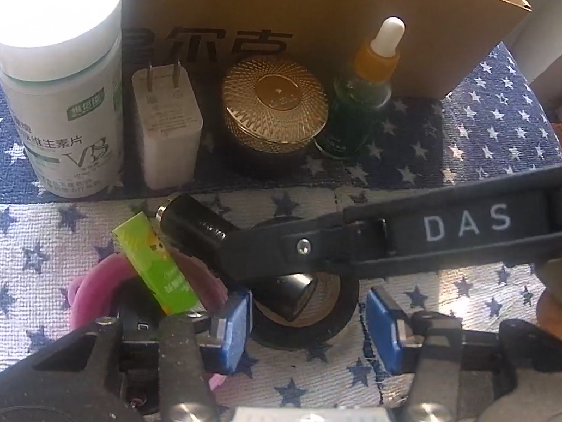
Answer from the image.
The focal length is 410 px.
Judging by the image, how wide do you think the green dropper bottle near (362, 93) is?
[A] 2.9 cm
[B] 0.7 cm
[C] 6.1 cm
[D] 1.4 cm
A
If I'm looking through this camera, how far away is the gold-lidded jar near (275, 105)?
[A] 21.3 cm
[B] 39.6 cm
A
In this image, which is closer: the green dropper bottle near (362, 93) or the white pill bottle near (54, 23)?
[A] the white pill bottle
[B] the green dropper bottle
A
How far does the white charger plug near (169, 122) lie from the point of view of this shot?
[A] 18.3 cm
[B] 52.5 cm
[C] 31.0 cm
[D] 10.8 cm
A
